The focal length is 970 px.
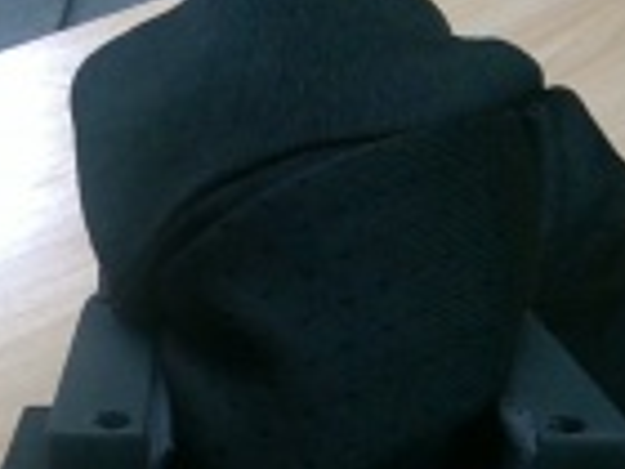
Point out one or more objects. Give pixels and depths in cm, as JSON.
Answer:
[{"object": "black garment", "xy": [341, 274], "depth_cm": 8.1}]

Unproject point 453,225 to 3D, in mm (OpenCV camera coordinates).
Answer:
(12, -1, 84)

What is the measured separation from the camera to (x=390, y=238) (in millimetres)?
82

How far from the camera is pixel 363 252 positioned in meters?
0.082

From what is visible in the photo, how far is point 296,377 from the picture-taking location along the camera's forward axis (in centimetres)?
7.9

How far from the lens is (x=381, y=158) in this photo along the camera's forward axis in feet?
0.273

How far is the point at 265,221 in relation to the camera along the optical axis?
0.081 metres

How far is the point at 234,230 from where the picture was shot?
0.265ft

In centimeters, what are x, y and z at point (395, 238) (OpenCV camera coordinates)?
(0.7, 0.0, 8.3)

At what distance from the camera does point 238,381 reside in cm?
8.1

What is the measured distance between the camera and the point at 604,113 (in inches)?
16.89
